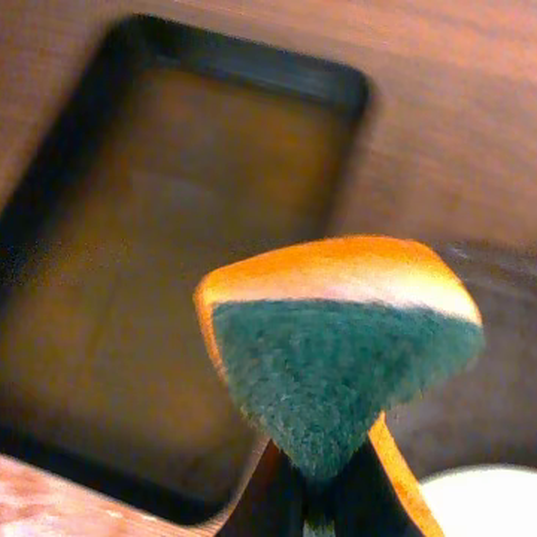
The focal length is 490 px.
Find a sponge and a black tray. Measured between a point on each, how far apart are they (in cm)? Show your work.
Sponge: at (342, 322), depth ≈ 6.7 cm
Black tray: at (288, 96), depth ≈ 34.0 cm
Gap in the image plane ≈ 13.2 cm
Depth gap = 34.0 - 6.7 = 27.3 cm
Straight-line distance = √(gap in the image plane² + depth gap²) = √(13.2² + 27.3²) = 30.3 cm
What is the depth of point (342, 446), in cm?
6.9
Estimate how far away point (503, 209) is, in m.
0.315
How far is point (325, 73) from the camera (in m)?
0.316
